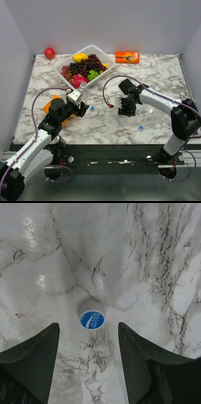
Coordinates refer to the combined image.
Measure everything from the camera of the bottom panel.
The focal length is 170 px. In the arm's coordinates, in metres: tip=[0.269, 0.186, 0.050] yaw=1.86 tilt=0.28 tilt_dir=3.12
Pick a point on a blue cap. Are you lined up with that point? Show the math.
Blue cap: pixel (91, 319)
Spot straight below the gripper: (87, 311)
Offset right in the image ≈ 0.005 m
Offset up in the image ≈ -0.010 m
Image right, in the arm's axes = (cos(yaw), sin(yaw)) = (cos(1.86), sin(1.86)) = (-0.285, 0.958)
Image up, in the arm's axes = (-sin(yaw), cos(yaw)) = (-0.958, -0.285)
Move = offset right × image right + offset up × image up = 0.005 × (-0.285, 0.958) + (-0.010) × (-0.958, -0.285) = (0.008, 0.008) m
Goal = tip + move = (0.269, 0.186) + (0.008, 0.008) = (0.277, 0.194) m
Distance to move = √(0.008² + 0.008²) = 0.011 m
Lined up (within 0.02 m)? 0.011 < 0.02, so yes
